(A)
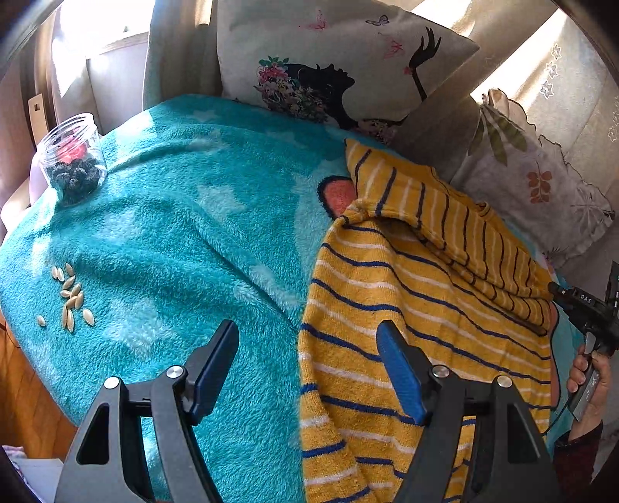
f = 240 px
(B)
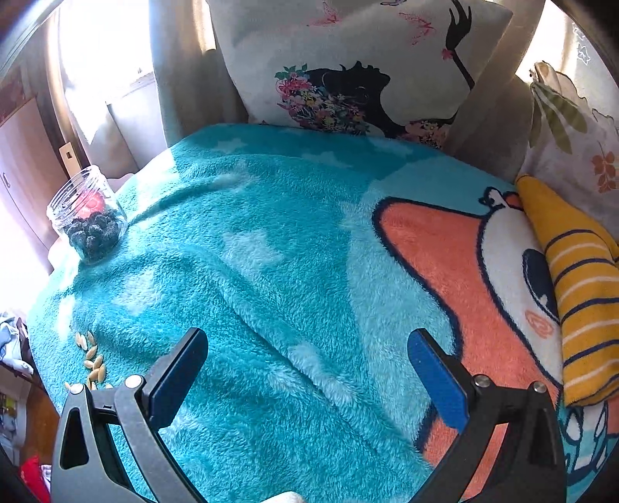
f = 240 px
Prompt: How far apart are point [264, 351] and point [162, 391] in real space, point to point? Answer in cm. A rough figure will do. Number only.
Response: 8

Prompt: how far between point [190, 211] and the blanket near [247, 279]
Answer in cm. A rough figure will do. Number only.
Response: 11

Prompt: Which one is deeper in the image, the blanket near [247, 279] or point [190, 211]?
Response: point [190, 211]

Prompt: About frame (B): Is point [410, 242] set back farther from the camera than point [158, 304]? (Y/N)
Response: Y.

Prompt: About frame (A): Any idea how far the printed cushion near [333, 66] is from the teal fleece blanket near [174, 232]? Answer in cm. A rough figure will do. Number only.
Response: 29

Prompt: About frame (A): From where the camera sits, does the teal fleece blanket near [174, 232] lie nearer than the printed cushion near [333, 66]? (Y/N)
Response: Y.

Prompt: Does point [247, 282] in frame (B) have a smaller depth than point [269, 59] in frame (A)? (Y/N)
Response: Y.

